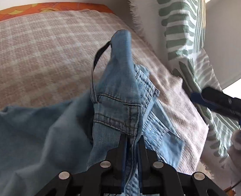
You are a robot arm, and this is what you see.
The depth at the spot at column 168, row 81 is 0.382 meters.
In this image, the depth of the spot at column 211, row 139 is roughly 0.412 meters.
The range from the camera to the spot at column 145, row 125 is 0.230 meters.
The distance between the camera and the spot at column 200, row 63 comes out to 0.735 meters.
The depth at the pink-and-cream checked blanket @ column 22, row 55 is 0.190 meters.
Comparing how far the spot at column 29, row 50 and the spot at column 154, row 13 are from the camera, the farther is the spot at column 154, row 13.
